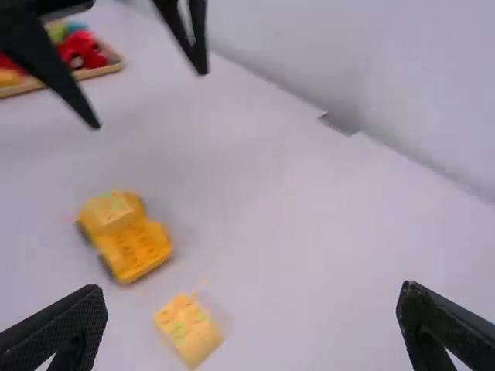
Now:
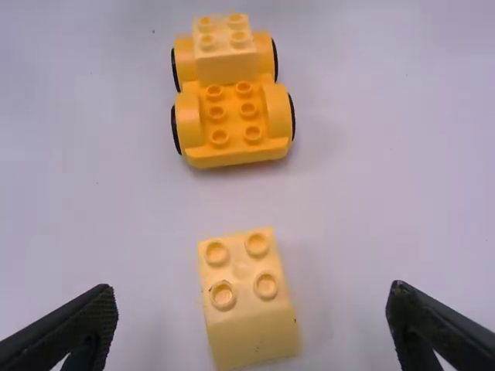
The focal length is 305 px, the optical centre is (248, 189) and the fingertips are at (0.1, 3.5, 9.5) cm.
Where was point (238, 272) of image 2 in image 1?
[181, 317]
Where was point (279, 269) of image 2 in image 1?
[199, 306]
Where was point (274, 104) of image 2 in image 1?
[154, 231]
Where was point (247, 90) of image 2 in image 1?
[135, 230]
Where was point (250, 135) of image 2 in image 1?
[151, 253]
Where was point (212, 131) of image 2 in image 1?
[130, 260]
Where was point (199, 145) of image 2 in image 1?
[126, 270]
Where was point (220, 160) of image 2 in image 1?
[141, 272]
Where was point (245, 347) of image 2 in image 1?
[199, 350]
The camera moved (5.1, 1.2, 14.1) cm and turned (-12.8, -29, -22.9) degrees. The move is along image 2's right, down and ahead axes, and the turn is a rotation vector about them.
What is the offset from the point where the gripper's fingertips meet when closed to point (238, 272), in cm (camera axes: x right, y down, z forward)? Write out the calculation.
Match in image 1: (181, 317)
Lens distortion: small
With the camera's turn undone = (181, 317) rotated by (12.8, 29, 22.9) degrees = (306, 239)
Disparity in x = 306 − 238 = 68 px
Pixels from centre = 306 − 248 = 58 px
Depth = (focal length × move right − pixels from centre × move ahead) ÷ disparity = (305 × 5.1 − 58 × 14.1) ÷ 68 = (1555.5 − 817.8) ÷ 68 = 737.7 ÷ 68 = 10.8 cm
Right of the camera = (x − centre x) × depth ÷ focal length = (238 − 248) × 10.8 ÷ 305 = -0.4 cm
Down from the camera = (y − centre y) × depth ÷ focal length = (272 − 189) × 10.8 ÷ 305 = 2.9 cm
From the fingertips = (right, down, depth) − fingertips = (-0.4, 2.9, 10.8) − (0.1, 3.5, 9.5) = (-0.5, -0.6, 1.3) cm
Is that point where the fingertips would close? maybe
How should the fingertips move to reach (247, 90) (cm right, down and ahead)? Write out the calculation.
Match in image 1: (135, 230)
Lens distortion: small
With the camera's turn undone = (135, 230) rotated by (12.8, 29, 22.9) degrees = (298, 147)
Disparity in y = 147 − 90 = 57 px
Pixels from centre = 147 − 189 = -42 px
Depth = (focal length × move down − pixels from centre × move ahead) ÷ disparity = (305 × 1.2 − (-42) × 14.1) ÷ 57 = (366 − (-592.2)) ÷ 57 = 958.2 ÷ 57 = 16.8 cm
Right of the camera = (x − centre x) × depth ÷ focal length = (247 − 248) × 16.8 ÷ 305 = -0.1 cm
Down from the camera = (y − centre y) × depth ÷ focal length = (90 − 189) × 16.8 ÷ 305 = -5.5 cm
From the fingertips = (right, down, depth) − fingertips = (-0.1, -5.5, 16.8) − (0.1, 3.5, 9.5) = (-0.2, -9.0, 7.3) cm
Is that point where the fingertips would close? no
